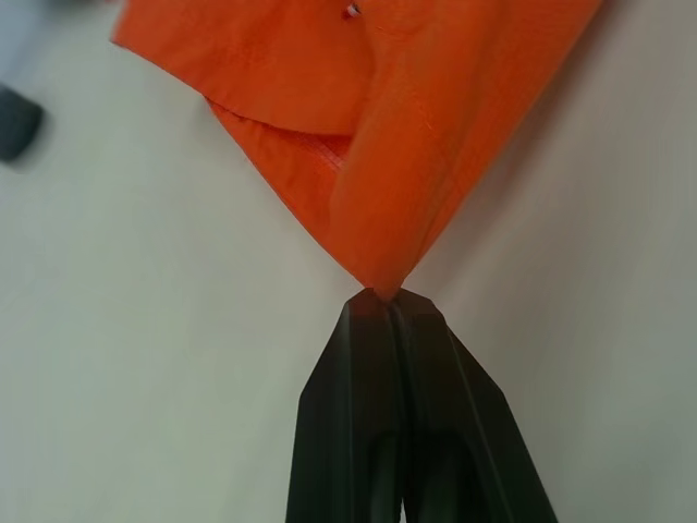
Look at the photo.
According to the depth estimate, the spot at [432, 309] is 78 mm from the camera.
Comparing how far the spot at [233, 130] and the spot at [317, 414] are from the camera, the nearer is the spot at [317, 414].
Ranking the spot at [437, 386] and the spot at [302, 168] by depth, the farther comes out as the spot at [302, 168].
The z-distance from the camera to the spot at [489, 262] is 156 mm.
